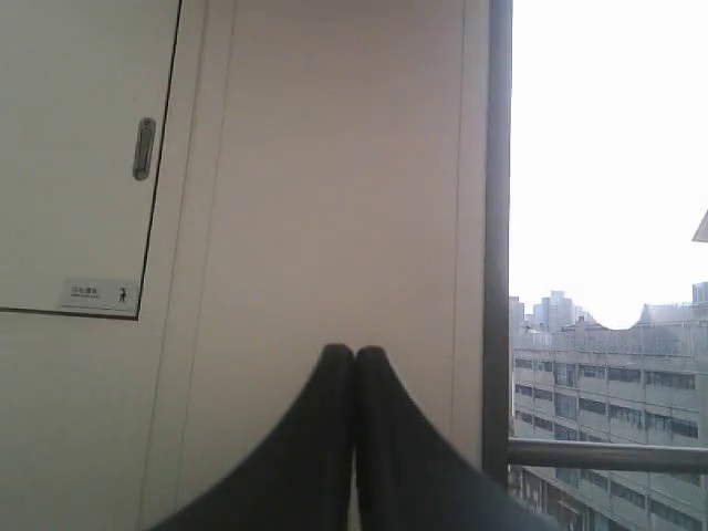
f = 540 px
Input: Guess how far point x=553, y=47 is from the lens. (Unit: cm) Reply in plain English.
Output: It's about 129.0 centimetres away.
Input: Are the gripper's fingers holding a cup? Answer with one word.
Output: No
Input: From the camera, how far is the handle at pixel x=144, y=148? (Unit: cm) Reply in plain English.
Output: The camera is 110.9 centimetres from the handle at pixel x=144, y=148.
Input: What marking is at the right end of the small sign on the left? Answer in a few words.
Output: A small dark figure of a person
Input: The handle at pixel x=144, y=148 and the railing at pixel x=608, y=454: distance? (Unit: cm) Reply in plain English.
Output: 117.0 centimetres or so.
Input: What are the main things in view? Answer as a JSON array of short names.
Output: ["white wall panels", "recessed handle", "small sign", "window", "metal bar", "buildings", "black gripper fingers"]
